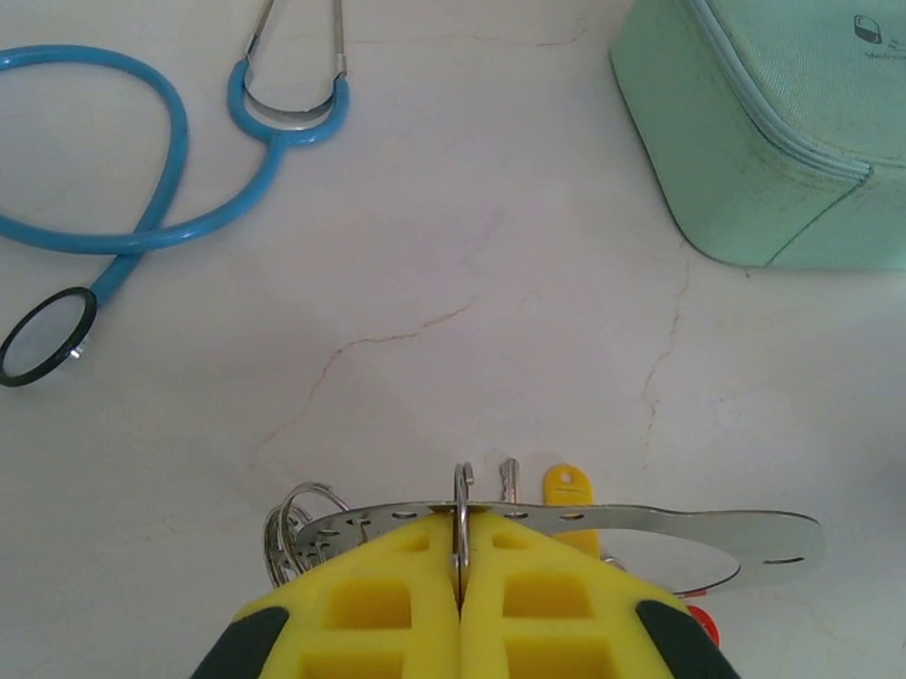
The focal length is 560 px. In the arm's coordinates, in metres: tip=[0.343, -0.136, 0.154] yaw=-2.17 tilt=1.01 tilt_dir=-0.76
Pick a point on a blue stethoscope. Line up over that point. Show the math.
Blue stethoscope: pixel (48, 338)
Spot straight below the gripper: (374, 617)
Gap right in the image ≈ -0.140 m
Gap up in the image ≈ 0.100 m
Image right, in the arm's axes = (cos(yaw), sin(yaw)) = (cos(-2.17), sin(-2.17)) = (-0.564, -0.826)
Image up, in the arm's axes = (-sin(yaw), cos(yaw)) = (0.826, -0.564)
Move = gap right × image right + gap up × image up = -0.140 × (-0.564, -0.826) + 0.100 × (0.826, -0.564) = (0.162, 0.059) m
New position = tip + move = (0.343, -0.136) + (0.162, 0.059) = (0.505, -0.077) m
Distance to move = √(0.162² + 0.059²) = 0.172 m
Lined up already (within 0.02 m)? 0.172 ≥ 0.02, so no
